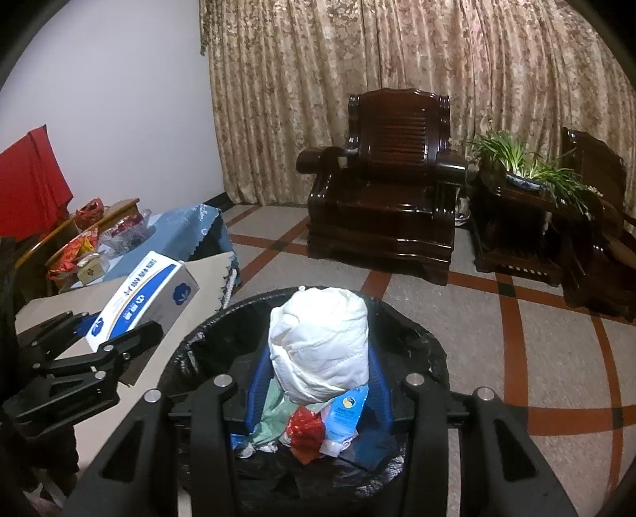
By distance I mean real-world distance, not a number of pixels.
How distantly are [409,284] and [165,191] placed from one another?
216.4 cm

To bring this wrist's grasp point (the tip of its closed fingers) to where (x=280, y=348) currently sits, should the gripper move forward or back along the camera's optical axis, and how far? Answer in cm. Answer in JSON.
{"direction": "back", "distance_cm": 2.5}

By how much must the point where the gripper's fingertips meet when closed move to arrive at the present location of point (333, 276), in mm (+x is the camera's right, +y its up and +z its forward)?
(78, 5, 1155)

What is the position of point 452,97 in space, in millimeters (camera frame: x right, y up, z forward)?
(924, 1199, 1176)

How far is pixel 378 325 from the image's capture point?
0.319 metres

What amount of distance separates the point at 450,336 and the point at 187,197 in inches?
96.33

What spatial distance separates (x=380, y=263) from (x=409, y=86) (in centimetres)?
128.5

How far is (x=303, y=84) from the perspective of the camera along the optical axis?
161.6 centimetres

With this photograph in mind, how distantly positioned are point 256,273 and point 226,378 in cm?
134.9

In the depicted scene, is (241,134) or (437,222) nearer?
(437,222)

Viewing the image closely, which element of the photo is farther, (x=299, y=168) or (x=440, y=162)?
(x=299, y=168)

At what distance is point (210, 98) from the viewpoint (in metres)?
1.960

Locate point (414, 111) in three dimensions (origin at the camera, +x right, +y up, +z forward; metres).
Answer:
(0.633, 1.051, 1.270)

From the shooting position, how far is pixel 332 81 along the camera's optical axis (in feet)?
4.849

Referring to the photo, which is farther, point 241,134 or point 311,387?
point 241,134

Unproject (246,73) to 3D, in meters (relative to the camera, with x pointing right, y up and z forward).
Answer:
(-0.674, 1.856, 1.663)

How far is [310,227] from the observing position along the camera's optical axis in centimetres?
136.2

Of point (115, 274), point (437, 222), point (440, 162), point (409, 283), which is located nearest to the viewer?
point (115, 274)

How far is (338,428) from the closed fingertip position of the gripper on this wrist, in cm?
23.7

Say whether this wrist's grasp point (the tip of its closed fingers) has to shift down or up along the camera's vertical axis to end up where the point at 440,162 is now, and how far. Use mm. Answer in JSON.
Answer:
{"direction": "up", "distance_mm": 485}

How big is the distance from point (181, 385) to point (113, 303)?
0.544ft

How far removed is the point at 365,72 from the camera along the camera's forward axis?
51.83 inches

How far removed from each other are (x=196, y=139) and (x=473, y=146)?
2.457 m

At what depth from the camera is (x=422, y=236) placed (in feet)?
3.487

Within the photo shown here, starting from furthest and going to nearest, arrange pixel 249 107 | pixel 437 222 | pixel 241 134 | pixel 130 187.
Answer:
pixel 241 134, pixel 249 107, pixel 130 187, pixel 437 222

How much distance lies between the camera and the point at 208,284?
1.603ft

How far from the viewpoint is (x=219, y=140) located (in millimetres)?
2229
